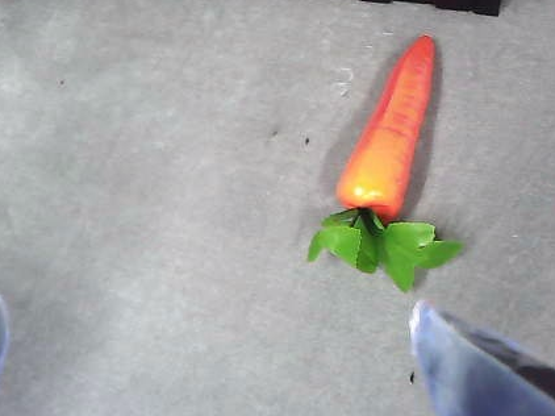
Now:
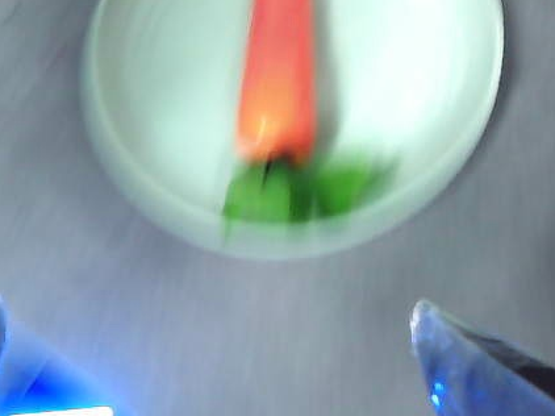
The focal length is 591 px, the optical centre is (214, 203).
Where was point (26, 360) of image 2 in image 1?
out of view
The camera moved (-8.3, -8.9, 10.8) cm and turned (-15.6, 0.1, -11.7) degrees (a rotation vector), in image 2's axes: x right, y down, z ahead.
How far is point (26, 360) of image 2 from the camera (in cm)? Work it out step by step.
In image 1: out of view, so can't triangulate
Depth ≈ 31.2 cm
